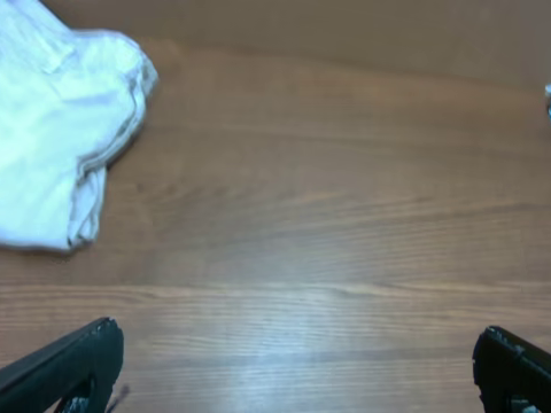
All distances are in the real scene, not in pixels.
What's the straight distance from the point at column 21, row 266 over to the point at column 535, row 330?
approximately 56.6 centimeters

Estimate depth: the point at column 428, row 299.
approximately 42.2 centimeters

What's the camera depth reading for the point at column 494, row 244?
approximately 47.4 centimeters

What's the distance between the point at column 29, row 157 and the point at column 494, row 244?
approximately 55.0 centimeters

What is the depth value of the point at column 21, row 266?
approximately 37.5 centimeters

